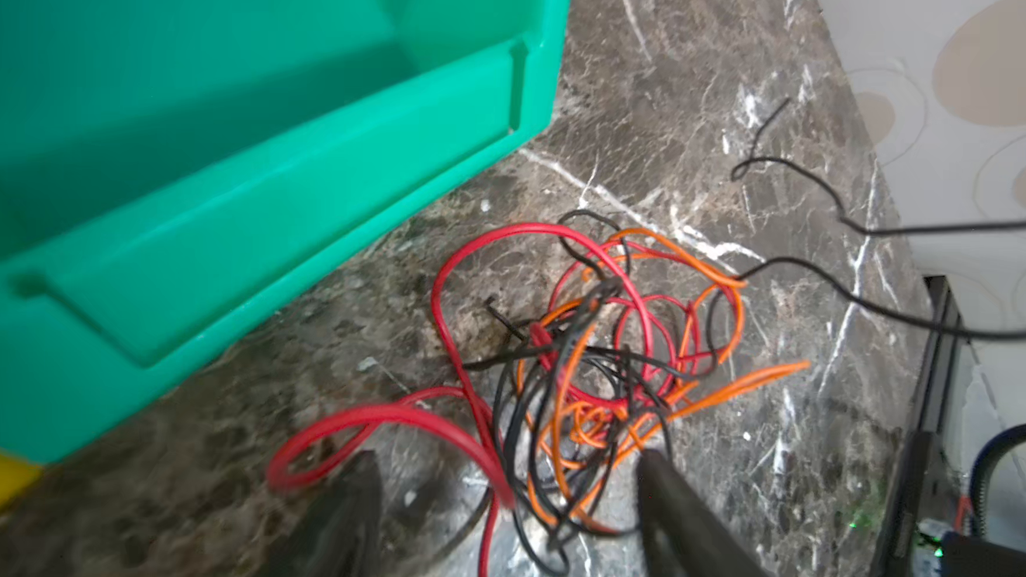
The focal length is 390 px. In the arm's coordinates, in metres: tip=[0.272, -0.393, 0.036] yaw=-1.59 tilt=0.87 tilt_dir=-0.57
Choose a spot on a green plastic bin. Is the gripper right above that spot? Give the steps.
Green plastic bin: pixel (234, 76)
Spot straight below the gripper: (478, 464)
Offset right in the picture ≈ -0.067 m
Offset up in the picture ≈ 0.091 m
Picture right, in the arm's axes = (cos(yaw), sin(yaw)) = (cos(-1.59), sin(-1.59)) = (-0.019, -1.000)
Picture up, in the arm's axes = (-sin(yaw), cos(yaw)) = (1.000, -0.019)
Move = offset right · picture right + offset up · picture up = -0.067 · (-0.019, -1.000) + 0.091 · (1.000, -0.019) = (0.092, 0.065) m
Target = tip + move = (0.272, -0.393) + (0.092, 0.065) = (0.364, -0.328) m
Distance to move = √(0.092² + 0.065²) = 0.113 m
Lined up (within 0.02 m)? 0.113 ≥ 0.02, so no
